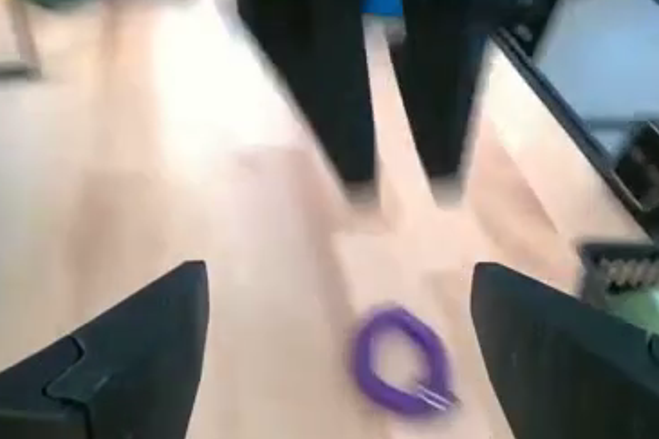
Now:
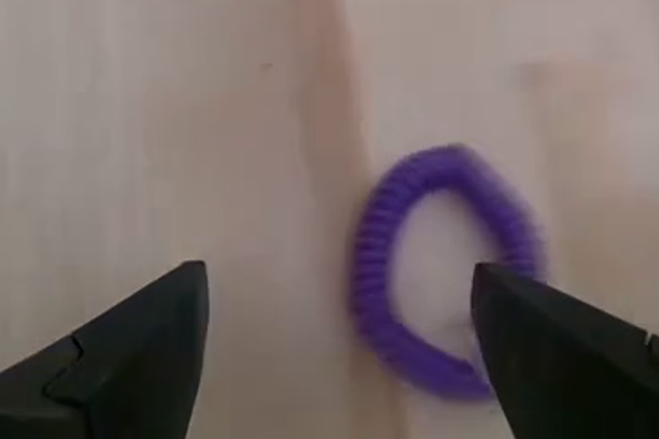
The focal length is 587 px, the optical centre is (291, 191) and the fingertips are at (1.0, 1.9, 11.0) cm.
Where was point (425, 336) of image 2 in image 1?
[396, 387]
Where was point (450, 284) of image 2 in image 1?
[403, 367]
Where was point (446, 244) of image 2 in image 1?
[400, 351]
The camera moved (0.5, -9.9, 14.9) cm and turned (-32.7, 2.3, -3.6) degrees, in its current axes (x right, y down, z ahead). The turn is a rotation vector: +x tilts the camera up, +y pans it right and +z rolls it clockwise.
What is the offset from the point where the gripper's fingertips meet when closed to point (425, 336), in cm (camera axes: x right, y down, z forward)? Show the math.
Same point in image 1: (396, 387)
Lens distortion: small
Corrected for the turn = (396, 387) rotated by (32.7, -2.3, 3.6) degrees = (368, 47)
Disparity in y = 47 - 336 = -289 px
Pixels from centre = 47 - 191 = -144 px
Depth = (focal length × move down - pixels from centre × move ahead) / disparity = (587 × (-9.9) - (-144) × 14.9) / (-289) = (-5811.3 - (-2145.6)) / (-289) = -3665.7 / (-289) = 12.7 cm
Right of the camera = (x - centre x) × depth / focal length = (425 - 291) × 12.7 / 587 = 2.9 cm
Down from the camera = (y - centre y) × depth / focal length = (336 - 191) × 12.7 / 587 = 3.1 cm
From the fingertips = (right, down, depth) - fingertips = (2.9, 3.1, 12.7) - (1.0, 1.9, 11.0) = (1.9, 1.2, 1.7) cm
Between the fingers? maybe
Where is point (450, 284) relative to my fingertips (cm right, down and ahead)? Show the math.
Same point in image 1: (403, 367)
Lens distortion: small
Corrected for the turn = (403, 367) rotated by (32.7, -2.3, 3.6) degrees = (377, 29)
Disparity in y = 29 - 284 = -255 px
Pixels from centre = 29 - 191 = -162 px
Depth = (focal length × move down - pixels from centre × move ahead) / disparity = (587 × (-9.9) - (-162) × 14.9) / (-255) = (-5811.3 - (-2413.8)) / (-255) = -3397.5 / (-255) = 13.3 cm
Right of the camera = (x - centre x) × depth / focal length = (450 - 291) × 13.3 / 587 = 3.6 cm
Down from the camera = (y - centre y) × depth / focal length = (284 - 191) × 13.3 / 587 = 2.1 cm
From the fingertips = (right, down, depth) - fingertips = (3.6, 2.1, 13.3) - (1.0, 1.9, 11.0) = (2.6, 0.2, 2.3) cm
Between the fingers? no
